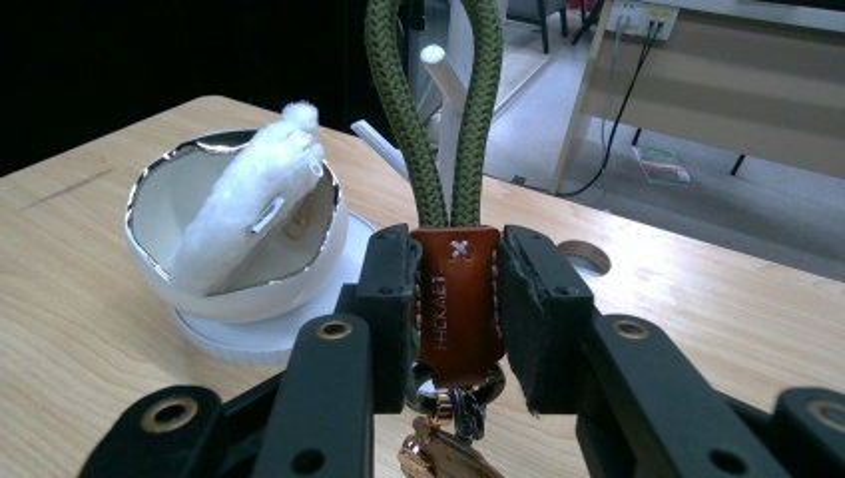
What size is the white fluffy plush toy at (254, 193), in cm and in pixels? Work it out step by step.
Actual span ≈ 12.3 cm
Edge pixels: (174, 285), (316, 124)
Apparent span = √((316 − 174)² + (285 − 124)²) = 215 px
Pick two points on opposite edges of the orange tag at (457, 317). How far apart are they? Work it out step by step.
Actual span ≈ 3.5 cm
Edge pixels: (455, 227), (460, 384)
Apparent span = √((460 − 455)² + (384 − 227)²) = 157 px
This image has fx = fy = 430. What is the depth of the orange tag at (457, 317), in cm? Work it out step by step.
Distance from the camera = focal length × actual span / apparent span = 430 × 3.5 / 157 = 9.6 cm
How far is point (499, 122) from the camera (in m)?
2.09
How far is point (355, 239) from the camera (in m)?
0.37
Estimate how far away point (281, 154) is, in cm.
22.9
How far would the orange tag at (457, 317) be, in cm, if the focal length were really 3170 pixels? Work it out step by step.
Distance from the camera = focal length × actual span / apparent span = 3170 × 3.5 / 157 = 70.7 cm
